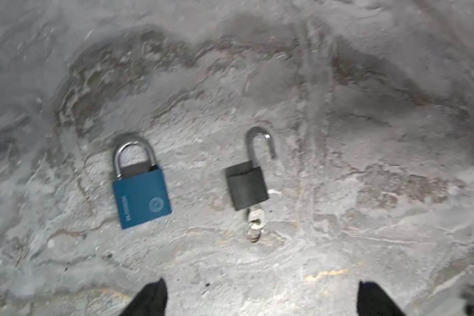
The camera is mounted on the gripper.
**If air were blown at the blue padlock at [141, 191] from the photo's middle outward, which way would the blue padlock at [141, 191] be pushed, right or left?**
left

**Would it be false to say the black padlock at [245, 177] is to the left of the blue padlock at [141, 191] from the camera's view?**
yes

